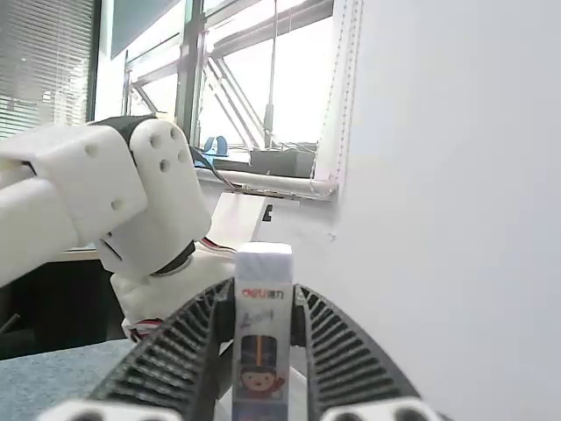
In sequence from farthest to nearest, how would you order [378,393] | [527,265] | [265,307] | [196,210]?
[527,265] > [196,210] > [265,307] > [378,393]

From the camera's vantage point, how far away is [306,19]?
1.010 metres

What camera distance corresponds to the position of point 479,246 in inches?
18.07

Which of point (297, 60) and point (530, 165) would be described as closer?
point (530, 165)

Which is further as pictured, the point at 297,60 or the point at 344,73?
the point at 297,60

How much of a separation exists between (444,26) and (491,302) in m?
0.354

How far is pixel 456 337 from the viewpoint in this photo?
476 mm

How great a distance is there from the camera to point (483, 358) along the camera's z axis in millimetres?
449

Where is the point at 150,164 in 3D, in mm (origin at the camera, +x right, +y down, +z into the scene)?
(-62, -21, 176)

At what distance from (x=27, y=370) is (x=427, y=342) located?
483 millimetres

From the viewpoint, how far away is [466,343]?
46.5 cm

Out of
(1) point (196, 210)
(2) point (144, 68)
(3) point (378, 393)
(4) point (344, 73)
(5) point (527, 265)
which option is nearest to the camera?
(3) point (378, 393)

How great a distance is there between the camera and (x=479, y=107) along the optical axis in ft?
1.547

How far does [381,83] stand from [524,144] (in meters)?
0.236

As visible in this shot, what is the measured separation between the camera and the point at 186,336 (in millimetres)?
97

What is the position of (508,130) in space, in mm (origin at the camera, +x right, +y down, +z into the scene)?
(246, -90, 443)

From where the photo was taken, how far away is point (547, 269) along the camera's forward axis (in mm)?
402

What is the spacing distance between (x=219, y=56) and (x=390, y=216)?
3.611 ft

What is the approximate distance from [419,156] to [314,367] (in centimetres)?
48.7

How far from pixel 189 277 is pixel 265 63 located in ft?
3.494

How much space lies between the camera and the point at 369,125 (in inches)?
23.96

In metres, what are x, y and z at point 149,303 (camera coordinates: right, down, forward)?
(-0.076, 0.051, 0.218)

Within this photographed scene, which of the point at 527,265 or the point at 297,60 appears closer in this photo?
the point at 527,265
